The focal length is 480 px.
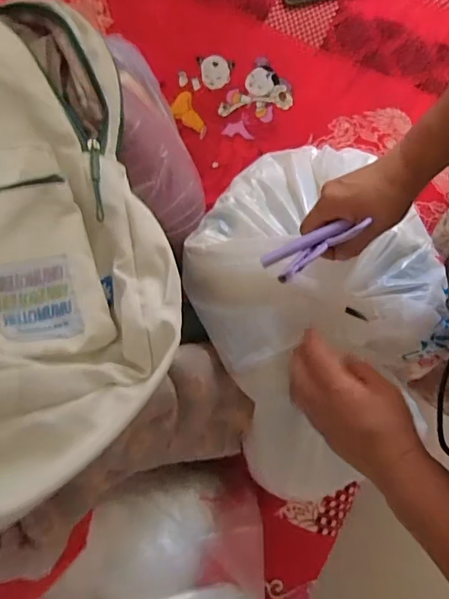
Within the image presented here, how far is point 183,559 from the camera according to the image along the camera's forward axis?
54.8 centimetres

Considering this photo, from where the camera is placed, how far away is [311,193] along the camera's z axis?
1.817 feet

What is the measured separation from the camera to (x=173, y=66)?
700mm

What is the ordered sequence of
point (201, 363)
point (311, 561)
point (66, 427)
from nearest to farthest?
point (66, 427) < point (201, 363) < point (311, 561)

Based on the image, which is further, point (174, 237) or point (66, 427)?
point (174, 237)

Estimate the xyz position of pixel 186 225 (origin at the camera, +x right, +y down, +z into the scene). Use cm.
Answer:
(-4.1, -8.3, 54.3)

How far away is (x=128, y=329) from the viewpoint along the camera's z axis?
0.385m

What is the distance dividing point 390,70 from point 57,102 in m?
0.478

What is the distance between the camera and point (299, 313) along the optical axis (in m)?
0.485

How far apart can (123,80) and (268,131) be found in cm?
24.2

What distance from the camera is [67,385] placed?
35.1 cm

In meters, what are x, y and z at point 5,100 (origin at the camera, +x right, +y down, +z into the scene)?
(-0.181, -0.166, 0.411)

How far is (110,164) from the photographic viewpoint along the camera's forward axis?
43.2 centimetres

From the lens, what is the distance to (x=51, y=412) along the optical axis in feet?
1.135

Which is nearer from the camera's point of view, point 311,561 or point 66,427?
point 66,427

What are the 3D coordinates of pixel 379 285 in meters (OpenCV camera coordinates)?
(0.155, -0.015, 0.470)

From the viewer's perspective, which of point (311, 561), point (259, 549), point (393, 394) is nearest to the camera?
point (393, 394)

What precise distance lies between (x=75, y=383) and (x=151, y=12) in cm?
60.7

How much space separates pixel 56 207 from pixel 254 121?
0.382m

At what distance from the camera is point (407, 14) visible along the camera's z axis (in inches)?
26.30

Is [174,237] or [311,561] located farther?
[311,561]

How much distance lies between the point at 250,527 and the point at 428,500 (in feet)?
0.870

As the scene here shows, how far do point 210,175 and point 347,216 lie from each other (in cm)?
33.6
